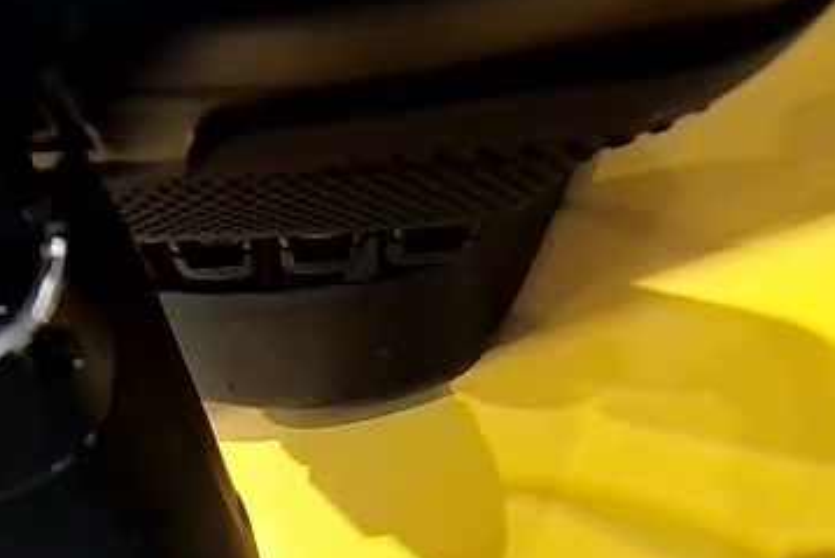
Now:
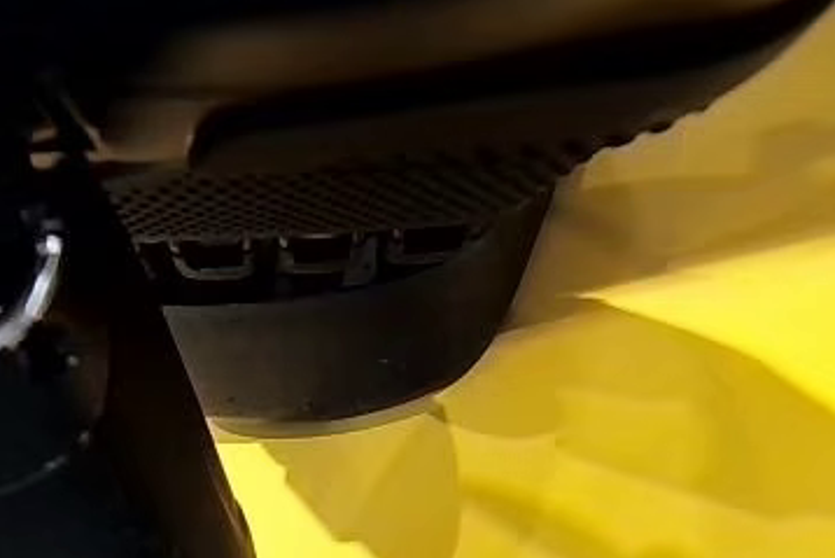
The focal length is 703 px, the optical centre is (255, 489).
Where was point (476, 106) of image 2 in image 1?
on the gripper
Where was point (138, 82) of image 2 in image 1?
on the gripper
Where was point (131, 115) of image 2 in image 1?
on the gripper
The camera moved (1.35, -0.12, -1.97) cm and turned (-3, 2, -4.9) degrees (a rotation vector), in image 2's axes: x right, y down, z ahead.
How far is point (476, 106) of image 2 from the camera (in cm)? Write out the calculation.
Same point in image 1: it moves with the camera, so can't triangulate
Estimated depth ≈ 5.4 cm
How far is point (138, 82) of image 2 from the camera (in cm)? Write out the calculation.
Same point in image 1: it moves with the camera, so can't triangulate
Estimated depth ≈ 5.0 cm
